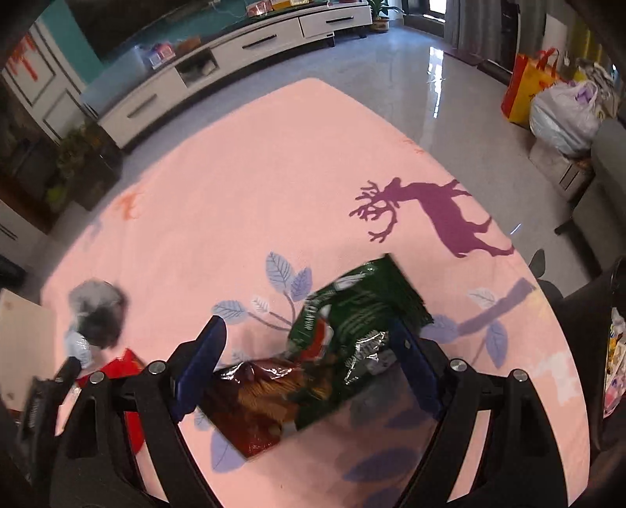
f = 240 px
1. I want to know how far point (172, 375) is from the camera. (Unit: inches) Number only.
2.6
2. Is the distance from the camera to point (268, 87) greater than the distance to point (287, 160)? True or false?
true
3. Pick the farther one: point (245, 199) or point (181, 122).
point (181, 122)
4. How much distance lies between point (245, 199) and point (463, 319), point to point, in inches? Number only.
7.5
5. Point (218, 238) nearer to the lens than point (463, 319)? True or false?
false
